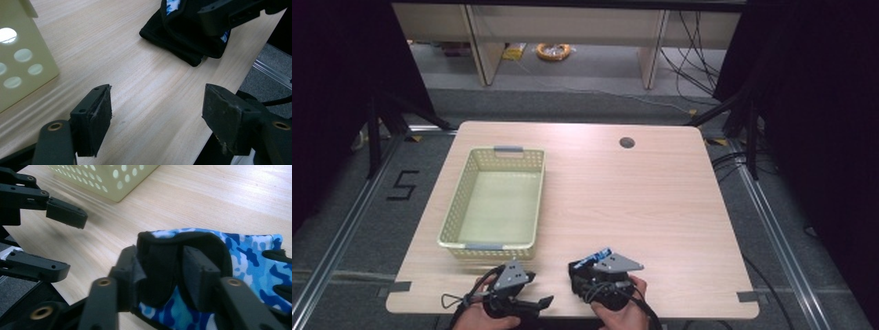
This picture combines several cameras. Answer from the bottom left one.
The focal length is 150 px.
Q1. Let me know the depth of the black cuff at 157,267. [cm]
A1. 9.4

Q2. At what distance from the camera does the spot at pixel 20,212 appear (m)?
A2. 0.246

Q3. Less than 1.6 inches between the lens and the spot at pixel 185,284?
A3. No

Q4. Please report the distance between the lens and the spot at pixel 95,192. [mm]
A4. 227

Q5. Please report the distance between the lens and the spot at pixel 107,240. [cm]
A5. 17.7

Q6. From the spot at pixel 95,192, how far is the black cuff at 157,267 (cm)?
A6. 18.5

